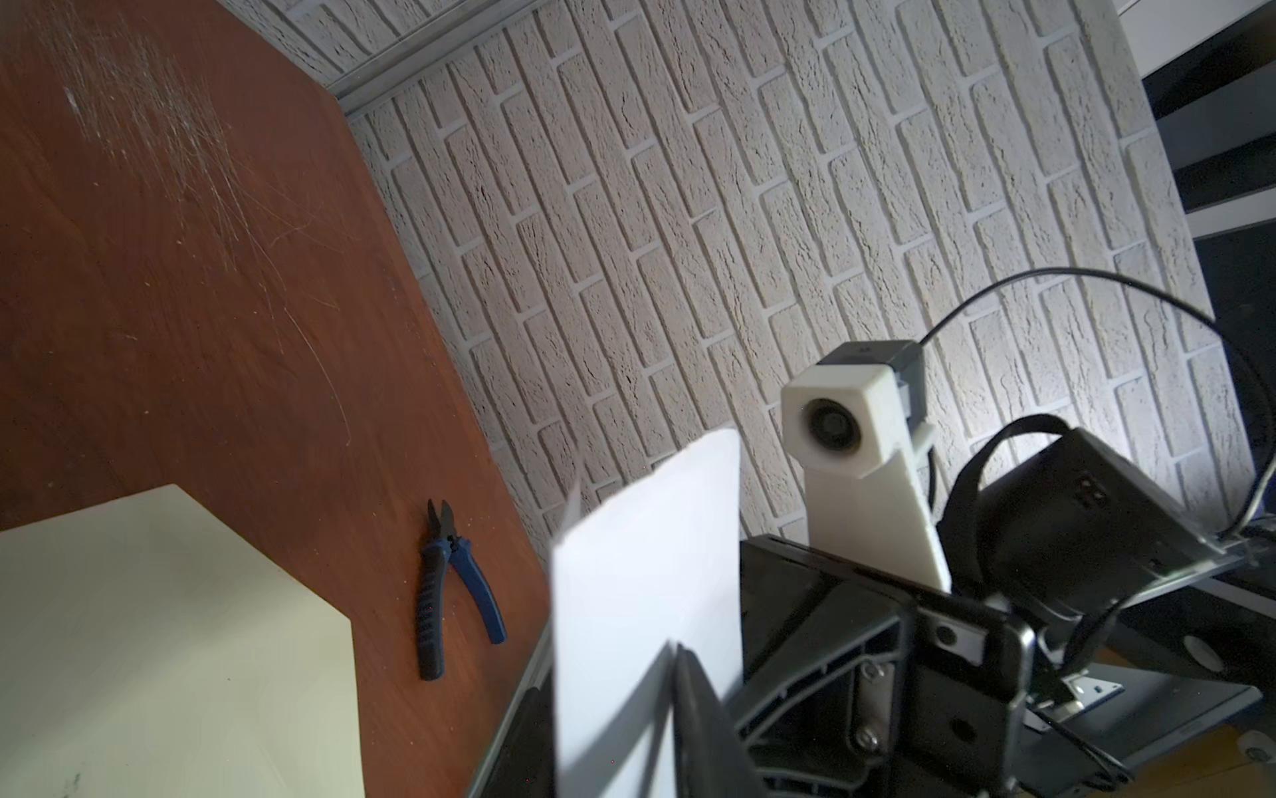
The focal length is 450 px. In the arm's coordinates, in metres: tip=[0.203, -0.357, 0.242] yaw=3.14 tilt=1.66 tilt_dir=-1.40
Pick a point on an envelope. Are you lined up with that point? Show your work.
Envelope: pixel (174, 656)
Where the gripper would land if lowered vertically: (622, 676)
Error right in the image ≈ -0.020 m
Error up in the image ≈ 0.103 m
Image right, in the arm's axes = (cos(yaw), sin(yaw)) = (cos(3.14), sin(3.14)) = (-1.000, 0.002)
Image up, in the arm's axes = (-sin(yaw), cos(yaw)) = (-0.002, -1.000)
Move = error right * image right + error up * image up = -0.020 * (-1.000, 0.002) + 0.103 * (-0.002, -1.000) = (0.020, -0.103) m
Target = tip + move = (0.203, -0.357) + (0.020, -0.103) = (0.223, -0.460) m
Distance to move = sqrt(0.020^2 + (-0.103)^2) = 0.105 m
Lined up (within 0.02 m)? 0.105 >= 0.02, so no
